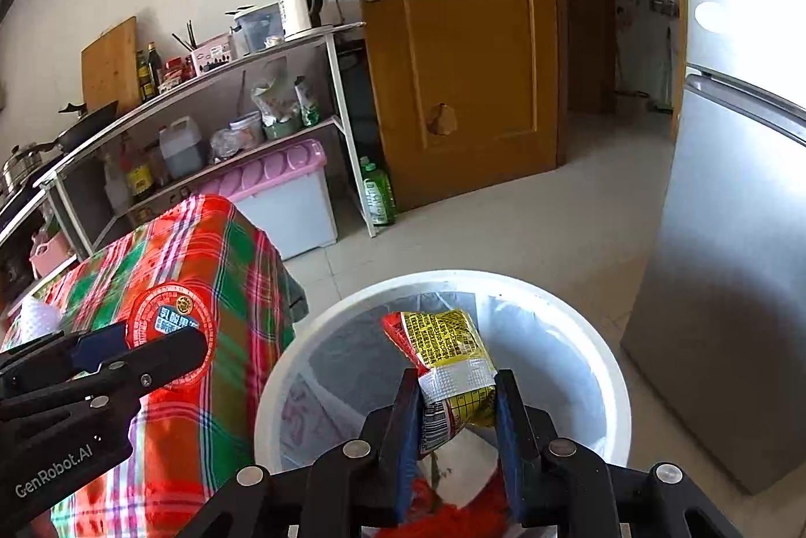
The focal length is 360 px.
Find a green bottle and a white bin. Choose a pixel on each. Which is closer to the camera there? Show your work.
Green bottle: pixel (381, 205), depth ≈ 119.7 cm
White bin: pixel (343, 369), depth ≈ 28.6 cm
Comparison: 28.6 < 119.7
Answer: white bin
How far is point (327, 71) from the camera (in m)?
1.130
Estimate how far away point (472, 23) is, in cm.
97.3
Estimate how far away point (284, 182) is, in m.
0.968
